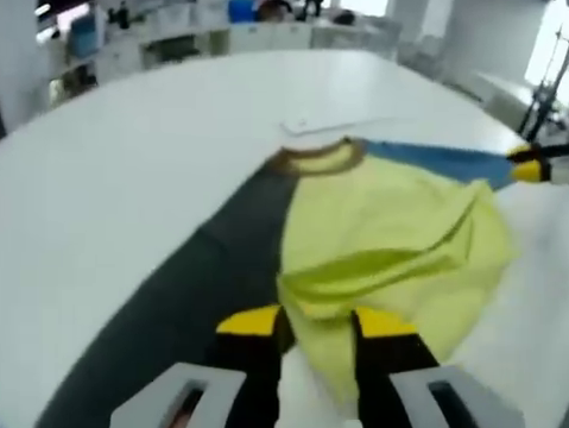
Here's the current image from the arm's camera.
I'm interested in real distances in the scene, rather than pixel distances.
Prompt: Based on this photo, what's the distance between pixel (x=493, y=309) and pixel (x=304, y=329)?
Response: Roughly 0.206 metres in a straight line.

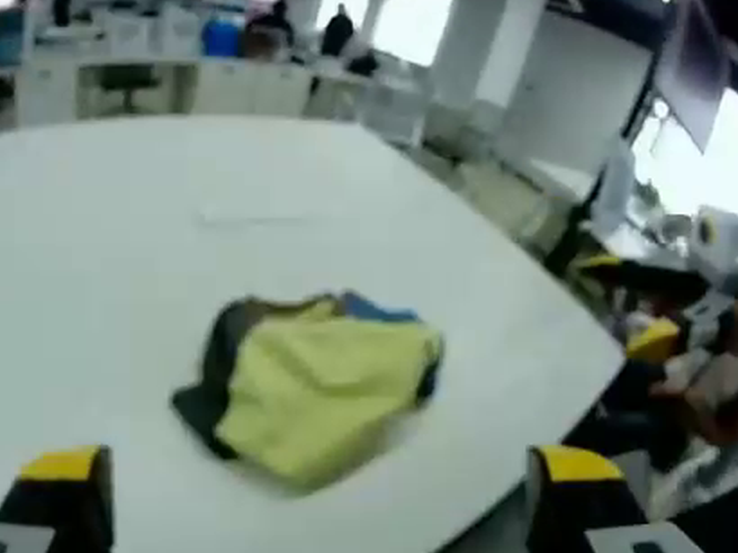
Prompt: Based on this photo, what's the distance between pixel (x=490, y=384) and pixel (x=591, y=139)?
Response: Roughly 4.912 metres in a straight line.

